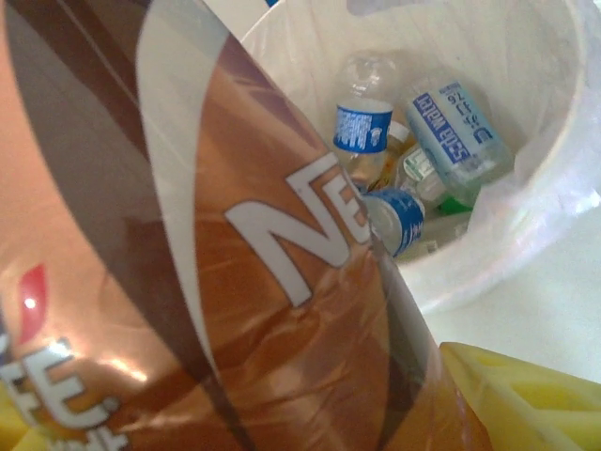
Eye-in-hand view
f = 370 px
### How far does the spot at pixel (x=546, y=378) lie from the point of view of this shot? Give it in centimetres. Number only.
7.1

### Let me know the depth of the bin at (x=563, y=141). Give it in centimetres. Number only.
17.0

### Find the distance between the spot at pixel (x=346, y=72) and the camera. Give it in centimetres. Number only.
37.9

### how far away is the spot at pixel (x=283, y=86) from the camera in this shot
Give it in centimetres. Number only.
36.0

### Estimate how far from the lens the spot at pixel (x=399, y=86) is. Give it in centimetres. Number only.
39.0

